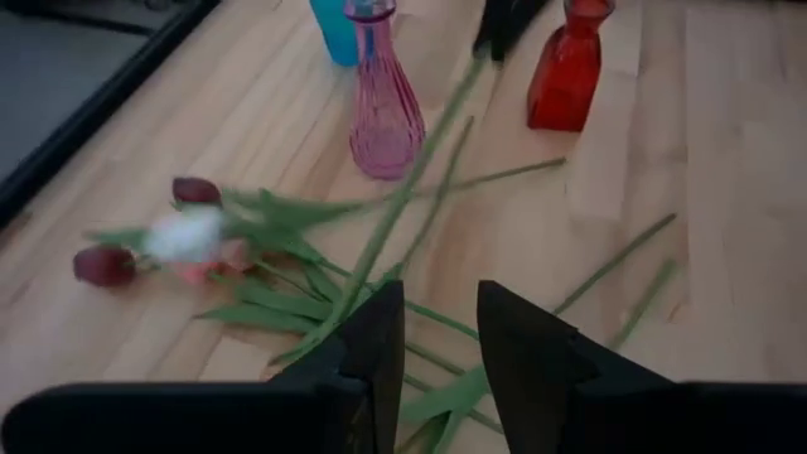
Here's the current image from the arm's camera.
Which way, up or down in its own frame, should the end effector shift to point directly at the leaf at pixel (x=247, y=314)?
Down

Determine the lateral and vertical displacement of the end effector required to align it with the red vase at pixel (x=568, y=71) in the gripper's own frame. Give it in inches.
4.9 in to the right; 2.6 in up

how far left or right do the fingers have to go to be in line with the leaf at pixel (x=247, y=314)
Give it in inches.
5.1 in to the left

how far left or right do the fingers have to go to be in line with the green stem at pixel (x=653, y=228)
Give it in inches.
7.5 in to the right

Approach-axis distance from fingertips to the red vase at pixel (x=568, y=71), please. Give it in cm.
About 27.0 cm

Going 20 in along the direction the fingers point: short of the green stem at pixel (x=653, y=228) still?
Nope

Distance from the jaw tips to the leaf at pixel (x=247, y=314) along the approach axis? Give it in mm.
About 169 mm

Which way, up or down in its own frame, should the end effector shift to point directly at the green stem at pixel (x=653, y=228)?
Down

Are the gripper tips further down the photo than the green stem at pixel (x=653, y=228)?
Yep

